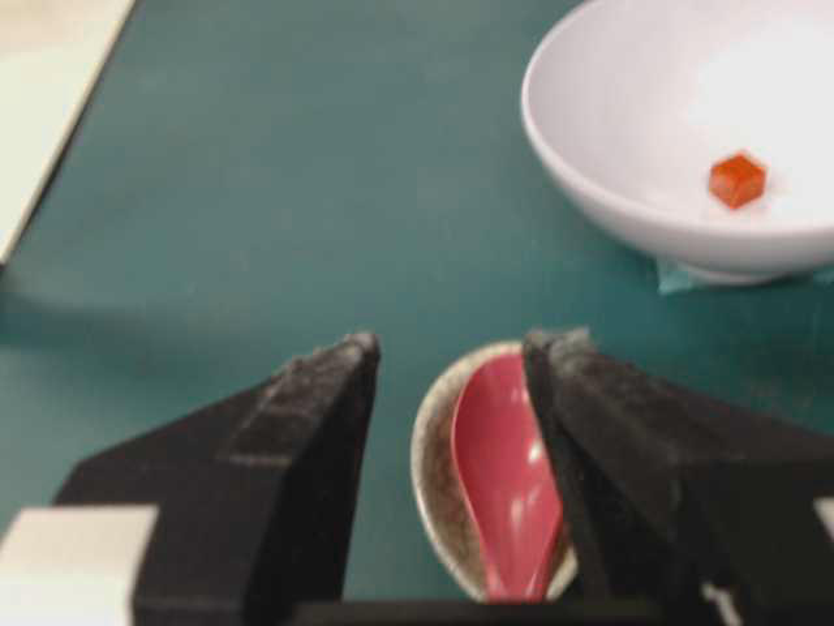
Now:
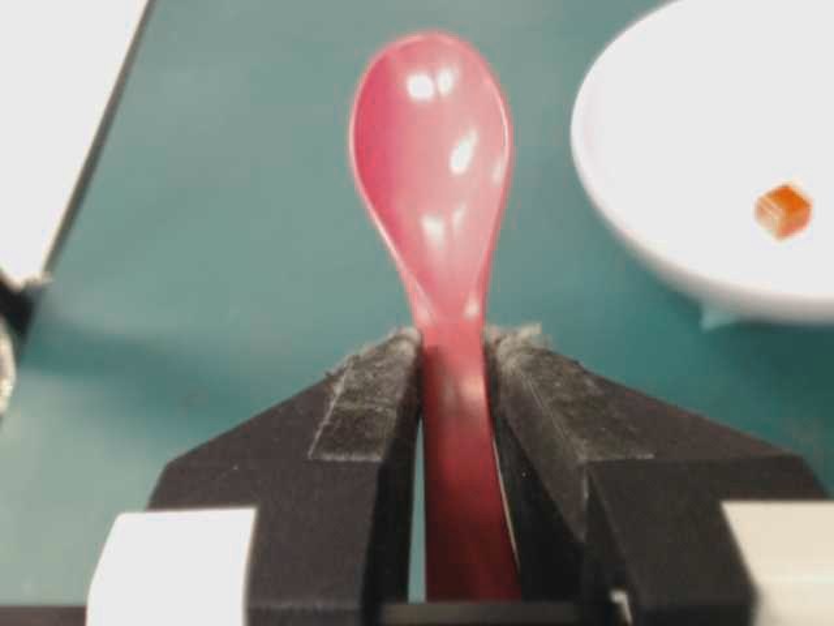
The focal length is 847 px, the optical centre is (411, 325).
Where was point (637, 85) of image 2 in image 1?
[594, 56]
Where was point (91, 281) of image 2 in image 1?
[54, 259]
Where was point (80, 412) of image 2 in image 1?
[33, 382]
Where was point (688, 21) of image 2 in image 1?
out of view
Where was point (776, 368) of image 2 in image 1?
[733, 327]
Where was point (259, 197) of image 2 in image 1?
[226, 180]
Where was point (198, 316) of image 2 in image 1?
[158, 290]
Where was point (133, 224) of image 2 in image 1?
[99, 208]
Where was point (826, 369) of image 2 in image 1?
[784, 327]
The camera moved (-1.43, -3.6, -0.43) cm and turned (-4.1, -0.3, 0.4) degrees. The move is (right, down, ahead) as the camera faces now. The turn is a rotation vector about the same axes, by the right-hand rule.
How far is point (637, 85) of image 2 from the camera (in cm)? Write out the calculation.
Same point in image 1: (594, 56)
Lens distortion: small
Without the rotation = (594, 56) rotated by (4.1, 0.3, -0.4) degrees = (601, -14)
Shift in y = -14 - 85 = -99 px
Pixels from centre = -14 - 325 = -339 px
Depth = (focal length * move down - pixels from centre * move ahead) / shift = (847 * (-3.6) - (-339) * (-0.43)) / (-99) = (-3049.2 - 145.77) / (-99) = -3194.97 / (-99) = 32.3 cm
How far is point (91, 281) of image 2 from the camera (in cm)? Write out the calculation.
Same point in image 1: (54, 259)
Lens distortion: small
Without the rotation = (54, 259) rotated by (4.1, 0.3, -0.4) degrees = (56, 200)
Shift in y = 200 - 281 = -81 px
Pixels from centre = 200 - 325 = -125 px
Depth = (focal length * move down - pixels from centre * move ahead) / shift = (847 * (-3.6) - (-125) * (-0.43)) / (-81) = (-3049.2 - 53.75) / (-81) = -3102.95 / (-81) = 38.3 cm
